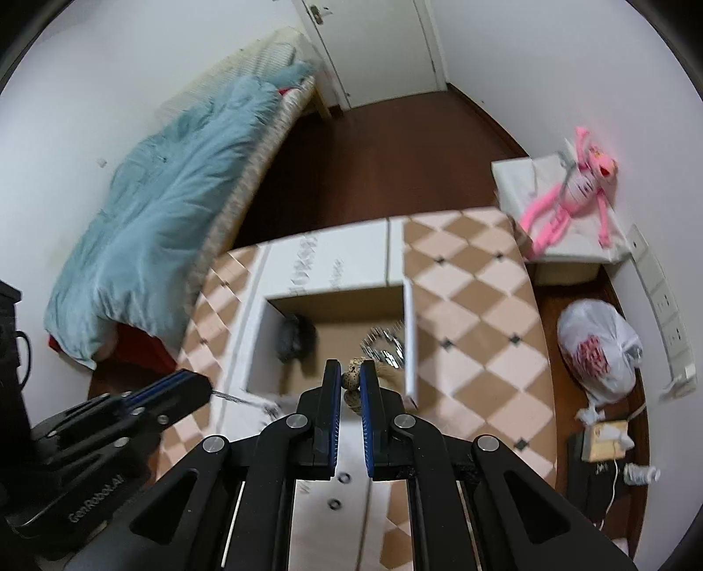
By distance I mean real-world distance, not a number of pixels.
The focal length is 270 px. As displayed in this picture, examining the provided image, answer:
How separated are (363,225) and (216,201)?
1.437 ft

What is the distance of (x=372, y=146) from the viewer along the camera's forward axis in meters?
1.425

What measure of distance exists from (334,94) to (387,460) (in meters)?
2.460

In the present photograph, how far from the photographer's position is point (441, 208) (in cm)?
101.6

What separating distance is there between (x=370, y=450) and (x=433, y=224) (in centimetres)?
37.5

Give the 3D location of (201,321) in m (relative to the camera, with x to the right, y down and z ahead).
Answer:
(-0.272, 0.042, 0.447)

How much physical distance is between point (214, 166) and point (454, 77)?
6.310 feet

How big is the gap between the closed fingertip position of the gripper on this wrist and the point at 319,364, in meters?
0.210

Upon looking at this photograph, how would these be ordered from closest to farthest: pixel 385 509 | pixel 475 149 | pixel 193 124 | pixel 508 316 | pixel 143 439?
pixel 143 439 < pixel 385 509 < pixel 508 316 < pixel 475 149 < pixel 193 124

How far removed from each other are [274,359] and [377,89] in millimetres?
2324

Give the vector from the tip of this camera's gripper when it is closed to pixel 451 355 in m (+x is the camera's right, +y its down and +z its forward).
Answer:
(0.114, 0.027, 0.156)

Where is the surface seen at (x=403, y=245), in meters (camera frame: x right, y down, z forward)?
(0.079, -0.078, 0.387)

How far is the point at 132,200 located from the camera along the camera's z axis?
1.020 m

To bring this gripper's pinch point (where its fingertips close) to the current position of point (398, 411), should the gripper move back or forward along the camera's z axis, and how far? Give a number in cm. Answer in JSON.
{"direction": "back", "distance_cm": 4.3}

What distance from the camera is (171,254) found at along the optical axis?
47.7 centimetres

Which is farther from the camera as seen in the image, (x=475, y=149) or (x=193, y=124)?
(x=193, y=124)

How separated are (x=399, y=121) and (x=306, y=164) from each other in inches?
27.81

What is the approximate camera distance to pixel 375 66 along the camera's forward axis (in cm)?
154.8

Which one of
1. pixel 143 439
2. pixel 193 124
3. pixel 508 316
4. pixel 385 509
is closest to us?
pixel 143 439

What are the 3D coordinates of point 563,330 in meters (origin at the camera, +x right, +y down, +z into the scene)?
(0.566, 0.082, 0.547)

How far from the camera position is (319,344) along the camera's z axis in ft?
1.131

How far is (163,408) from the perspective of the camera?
4.05 inches

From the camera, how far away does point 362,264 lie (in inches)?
15.48

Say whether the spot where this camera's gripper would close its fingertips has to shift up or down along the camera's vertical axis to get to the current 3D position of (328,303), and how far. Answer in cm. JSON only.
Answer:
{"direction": "up", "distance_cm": 3.1}

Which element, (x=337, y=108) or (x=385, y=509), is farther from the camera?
(x=337, y=108)

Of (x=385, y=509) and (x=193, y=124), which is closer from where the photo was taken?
(x=385, y=509)

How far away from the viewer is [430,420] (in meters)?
0.255
